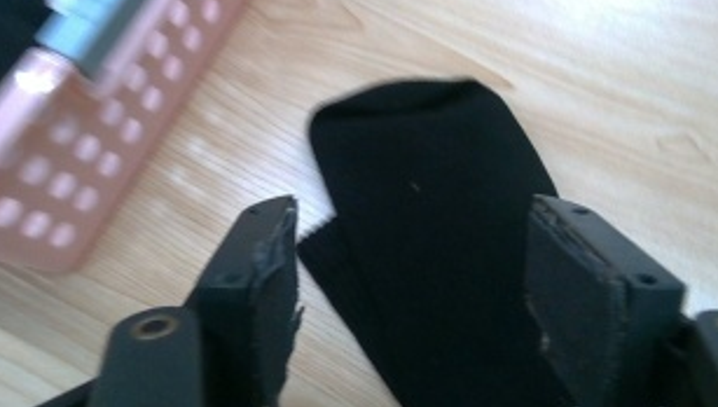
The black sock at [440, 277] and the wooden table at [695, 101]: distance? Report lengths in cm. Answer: It comes to 13.4 cm.
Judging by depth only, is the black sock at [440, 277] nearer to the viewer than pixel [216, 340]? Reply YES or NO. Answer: NO
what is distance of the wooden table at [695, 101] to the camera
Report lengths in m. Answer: I'd say 0.212 m.
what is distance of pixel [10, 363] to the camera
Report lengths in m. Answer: Close to 0.193 m.
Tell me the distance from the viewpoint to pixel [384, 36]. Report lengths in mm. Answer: Its depth is about 228 mm.
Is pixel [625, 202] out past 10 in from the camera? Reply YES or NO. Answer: NO
